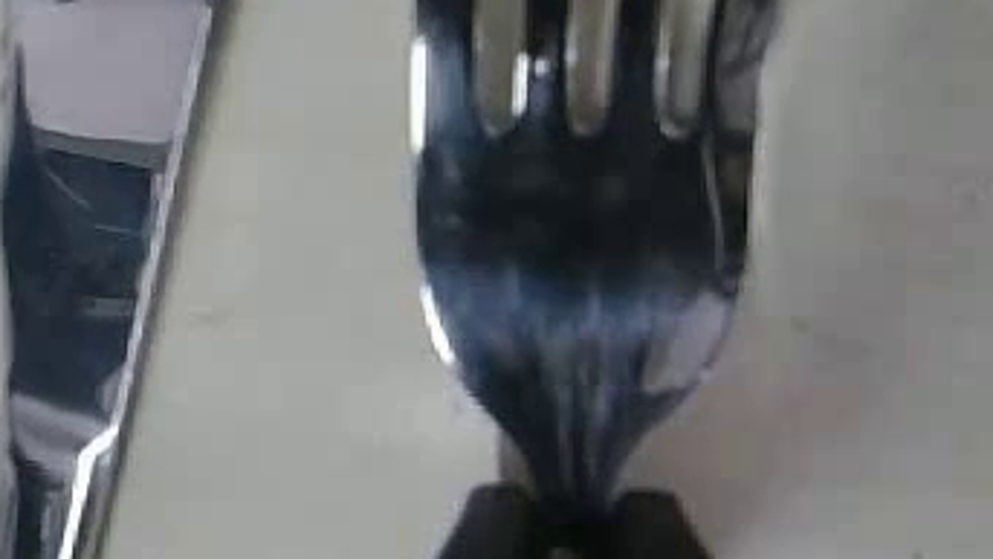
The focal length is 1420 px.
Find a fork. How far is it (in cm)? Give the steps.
Pixel: (583, 247)
Endpoints: (424, 263), (737, 298)
Apparent size = sqrt((737 - 424)^2 + (298 - 263)^2) = 315 px
Real size: about 2.4 cm
Depth = focal length * real size / apparent size = 1420 * 2.4 / 315 = 10.8 cm
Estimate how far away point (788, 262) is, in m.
0.11
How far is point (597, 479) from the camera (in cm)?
11.3
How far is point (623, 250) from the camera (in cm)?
10.6
